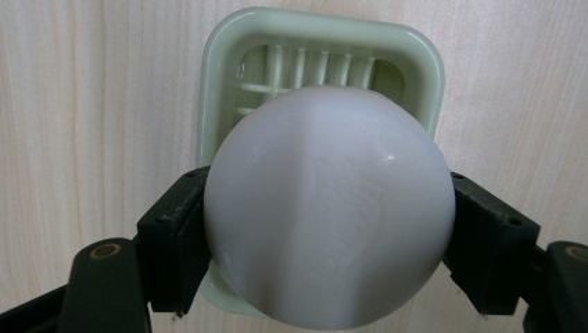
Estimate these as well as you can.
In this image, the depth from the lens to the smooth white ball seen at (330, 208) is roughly 69 mm.
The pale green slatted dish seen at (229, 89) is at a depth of 116 mm.
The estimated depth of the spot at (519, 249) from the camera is 67 mm.
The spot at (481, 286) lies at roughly 72 mm from the camera.
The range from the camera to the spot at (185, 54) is 135 mm.
